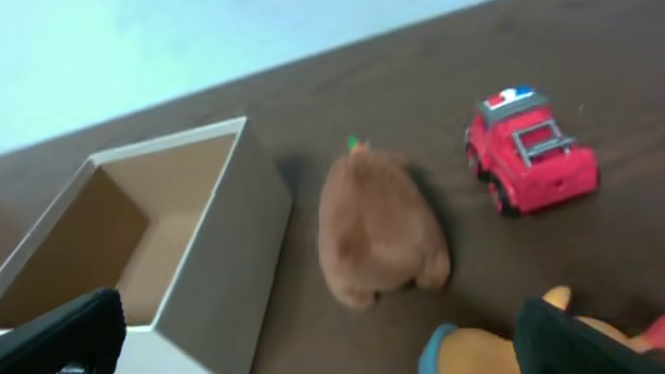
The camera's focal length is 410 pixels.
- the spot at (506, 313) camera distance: 256 millimeters.
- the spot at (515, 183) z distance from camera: 270 millimeters.
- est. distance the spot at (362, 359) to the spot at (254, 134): 189 millimeters.
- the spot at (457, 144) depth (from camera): 371 millimeters.
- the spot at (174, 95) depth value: 674 millimeters.
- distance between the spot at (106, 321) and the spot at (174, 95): 650 millimeters.
